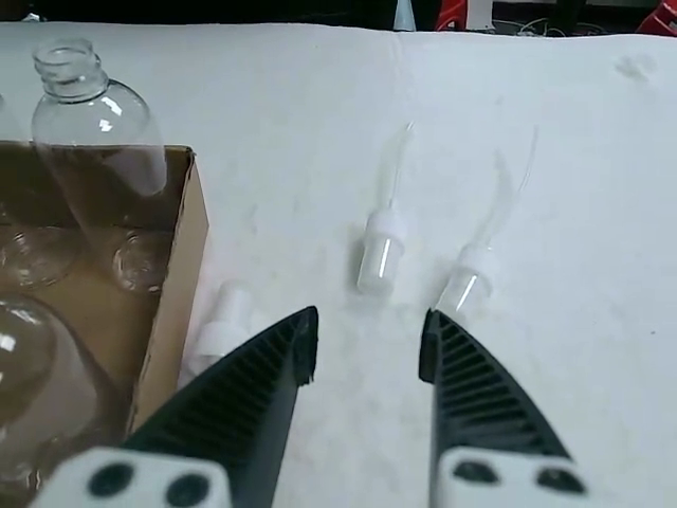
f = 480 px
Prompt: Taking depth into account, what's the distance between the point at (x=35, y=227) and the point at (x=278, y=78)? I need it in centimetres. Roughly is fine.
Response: about 20 cm

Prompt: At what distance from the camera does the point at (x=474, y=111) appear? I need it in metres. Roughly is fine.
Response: about 0.35 m

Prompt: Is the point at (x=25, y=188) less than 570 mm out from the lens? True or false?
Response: true

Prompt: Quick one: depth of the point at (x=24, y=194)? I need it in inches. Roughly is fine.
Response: about 9 in

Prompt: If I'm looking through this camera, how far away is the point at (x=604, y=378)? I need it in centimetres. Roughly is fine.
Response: about 22 cm

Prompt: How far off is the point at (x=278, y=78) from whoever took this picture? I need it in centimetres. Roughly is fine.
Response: about 37 cm

